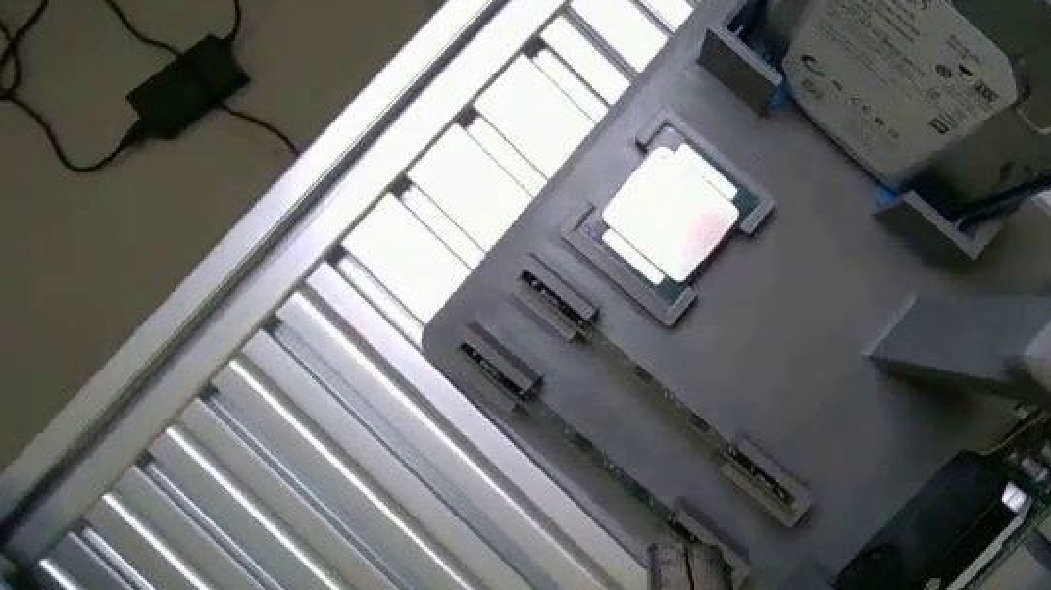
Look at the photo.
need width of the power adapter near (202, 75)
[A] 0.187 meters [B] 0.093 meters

[B] 0.093 meters

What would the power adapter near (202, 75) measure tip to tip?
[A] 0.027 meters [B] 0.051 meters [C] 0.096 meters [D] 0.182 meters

[D] 0.182 meters

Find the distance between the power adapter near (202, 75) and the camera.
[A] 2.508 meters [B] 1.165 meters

[B] 1.165 meters

